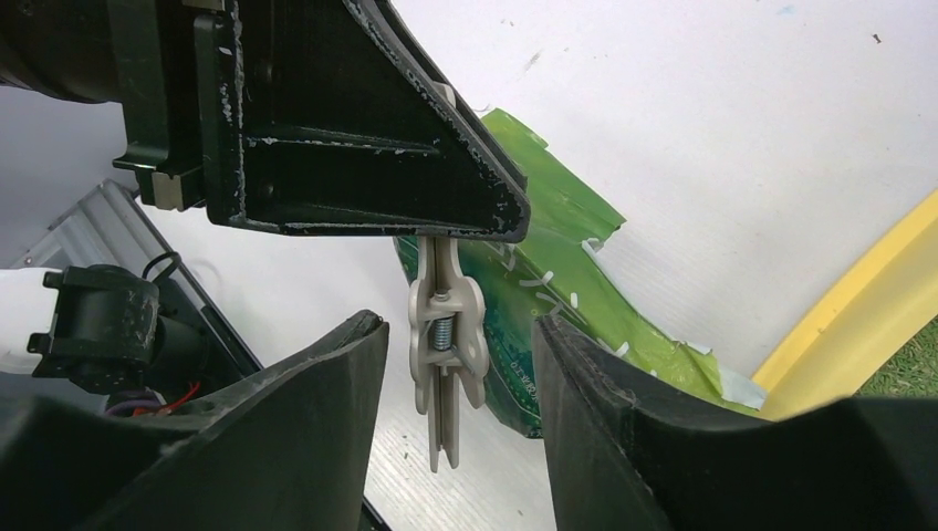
Quick sanity check: is the white clip seen at x=447, y=299 closer than 0.021 m to the end effector tips? Return a boolean.
true

